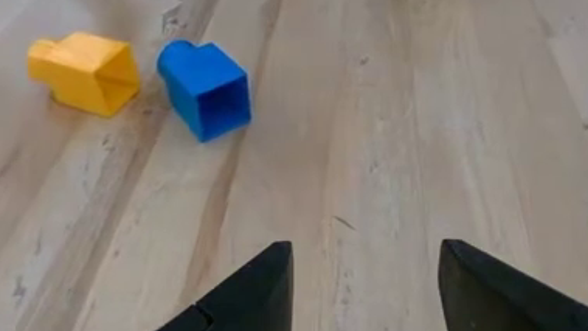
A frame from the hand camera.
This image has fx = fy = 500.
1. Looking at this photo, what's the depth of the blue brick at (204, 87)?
25.3 cm
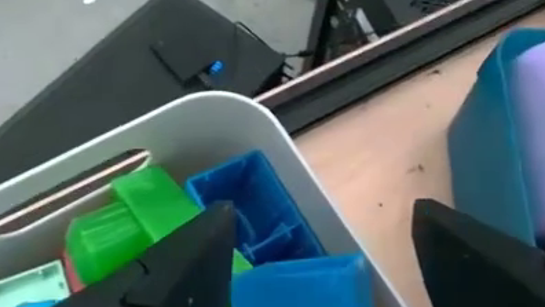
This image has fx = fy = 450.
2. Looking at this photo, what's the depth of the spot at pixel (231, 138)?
16.3 cm
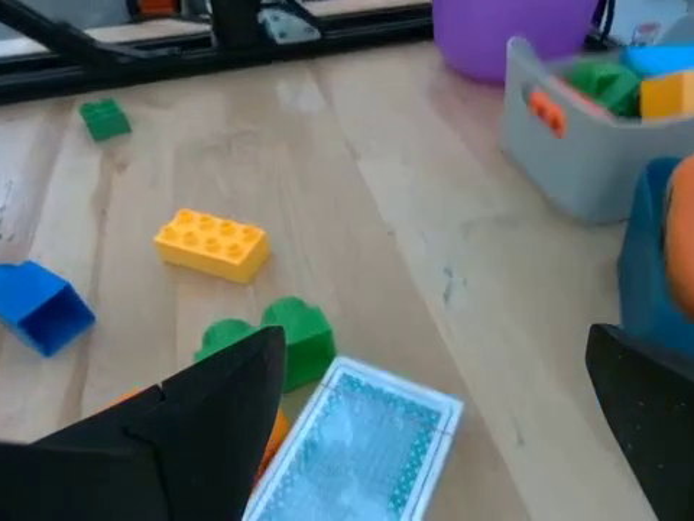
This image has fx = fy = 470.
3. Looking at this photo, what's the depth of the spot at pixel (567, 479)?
19.8 cm
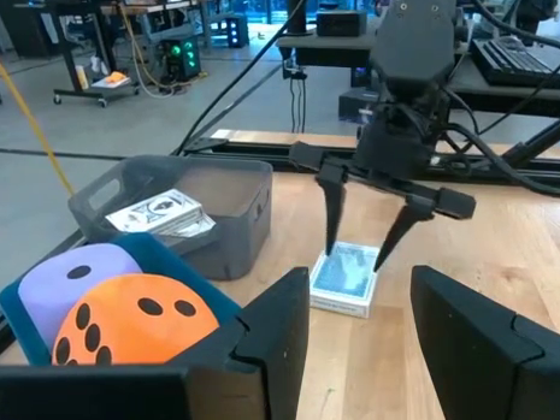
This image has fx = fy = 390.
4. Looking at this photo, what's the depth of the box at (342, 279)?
39.9 cm
